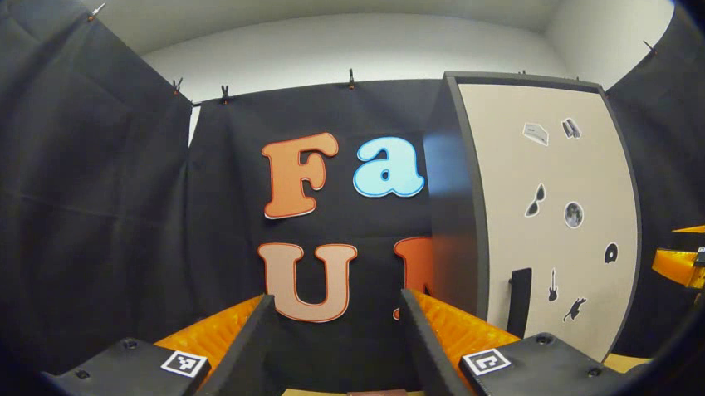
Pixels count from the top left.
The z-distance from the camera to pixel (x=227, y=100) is 38 in.
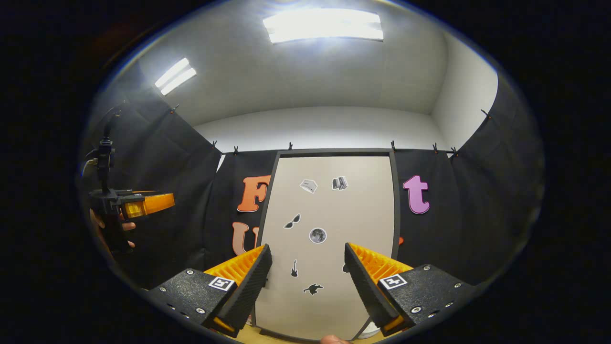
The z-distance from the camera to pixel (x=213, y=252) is 28 in.
